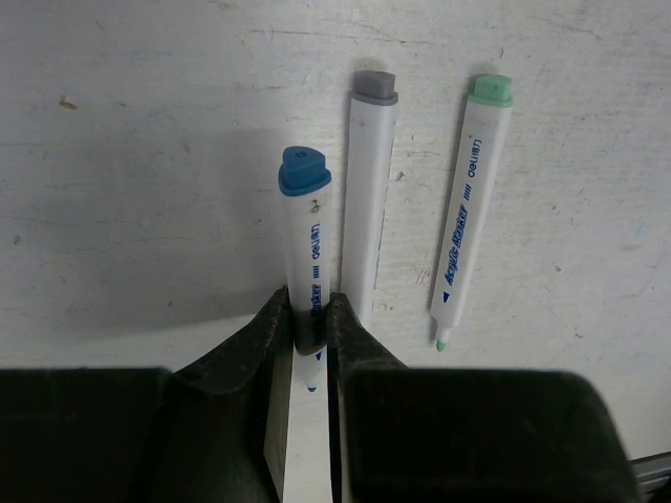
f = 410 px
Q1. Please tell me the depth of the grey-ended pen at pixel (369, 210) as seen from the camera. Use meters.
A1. Estimated at 0.126 m.

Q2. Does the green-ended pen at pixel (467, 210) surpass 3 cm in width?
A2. No.

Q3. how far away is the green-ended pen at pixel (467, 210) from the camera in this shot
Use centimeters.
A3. Approximately 13.7 cm.

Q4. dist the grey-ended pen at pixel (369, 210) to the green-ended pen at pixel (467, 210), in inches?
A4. Roughly 1.4 in in a straight line.

